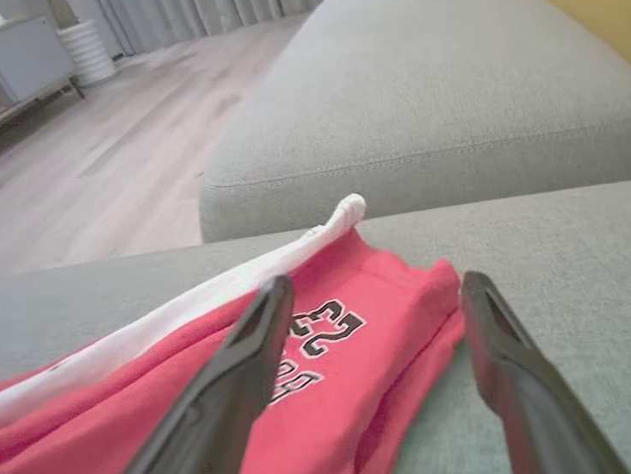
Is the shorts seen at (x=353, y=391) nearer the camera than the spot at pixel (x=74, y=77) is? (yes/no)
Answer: Yes.
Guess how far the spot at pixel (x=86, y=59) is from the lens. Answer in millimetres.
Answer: 2953 mm or so.
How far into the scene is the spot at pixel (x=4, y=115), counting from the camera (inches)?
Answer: Depth: 89.9 in.
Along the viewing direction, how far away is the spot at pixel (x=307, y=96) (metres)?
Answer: Depth: 0.583 m.
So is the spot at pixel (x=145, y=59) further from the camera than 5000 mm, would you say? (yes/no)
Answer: No.
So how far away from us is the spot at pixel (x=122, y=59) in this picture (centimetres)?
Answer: It's 364.5 cm away.
